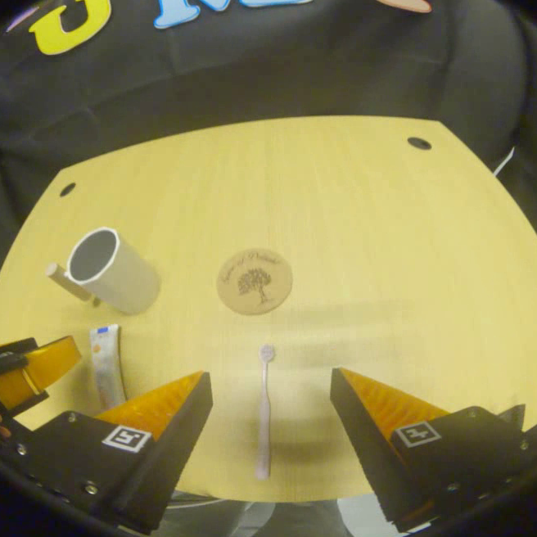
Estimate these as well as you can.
Input: Getting the cork coaster at (254,279) to the white ceramic cup means moving it which way on screen, right or left?
A. right
B. left
Output: B
Input: Which way, left or right, should the toothpaste tube be dragged across the image to reach the cork coaster at (254,279)?
A. right
B. left
Output: A
Input: Looking at the gripper camera image, is the cork coaster at (254,279) wider than 3.4 cm?
A. No
B. Yes
Output: B
